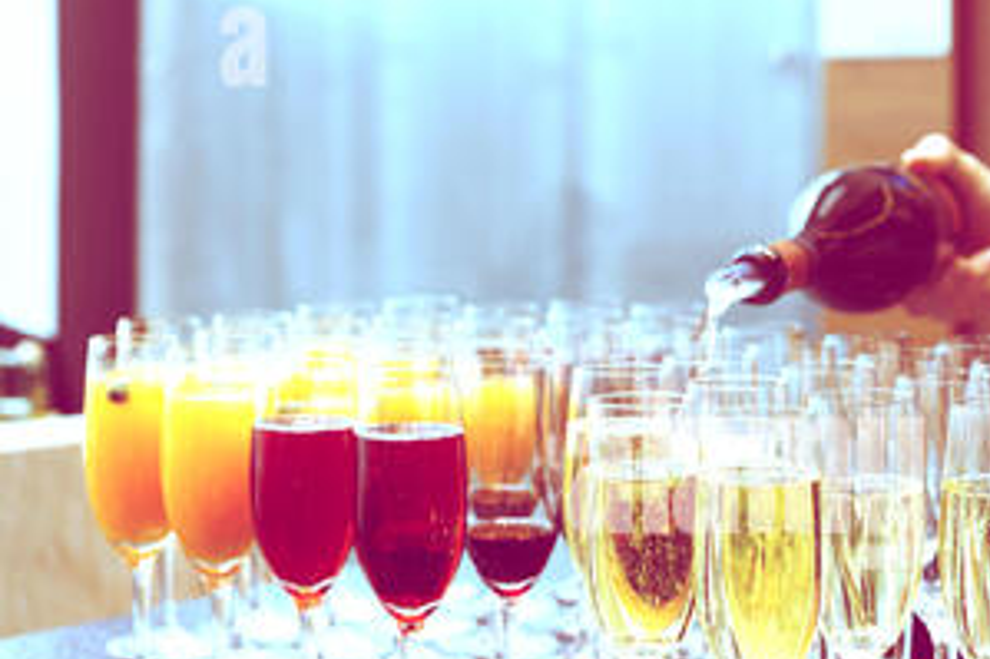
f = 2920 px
- Relative to the camera, is the bottle nearer than the glass of red drink seen at [412, 531]? Answer yes or no.
- No
- Compute the depth of the glass of orange drink seen at [213, 508] in camera coordinates. Answer in feet. Round it. Write numbers in words.
- Five feet
- Compute the depth of the glass of sparkling wine seen at [756, 630] in camera coordinates. Answer in feet. Round it. Write numbers in words.
- Four feet
